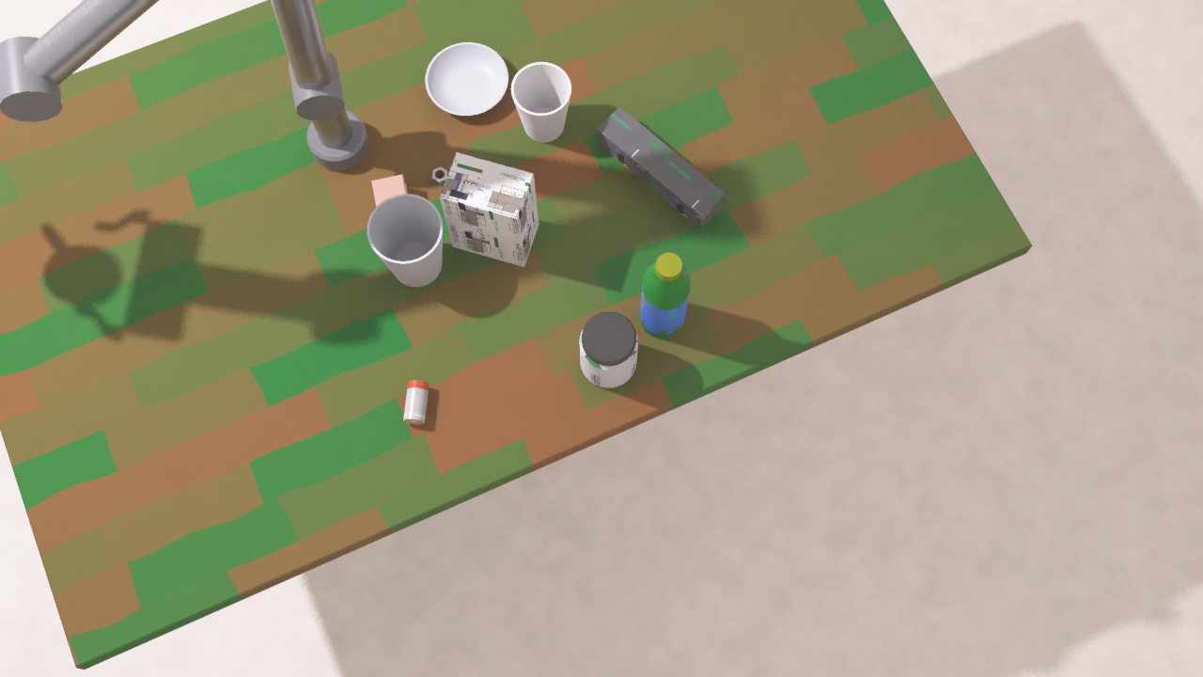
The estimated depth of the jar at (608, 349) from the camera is 1.55 meters.
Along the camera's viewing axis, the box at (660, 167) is 1.70 meters out.
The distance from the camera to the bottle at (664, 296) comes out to 1.54 meters.
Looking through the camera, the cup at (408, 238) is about 1.69 meters away.
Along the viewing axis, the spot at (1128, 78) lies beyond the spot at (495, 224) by 1.10 meters.
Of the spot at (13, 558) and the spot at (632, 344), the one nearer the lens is the spot at (632, 344).
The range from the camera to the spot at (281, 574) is 1.57 meters.
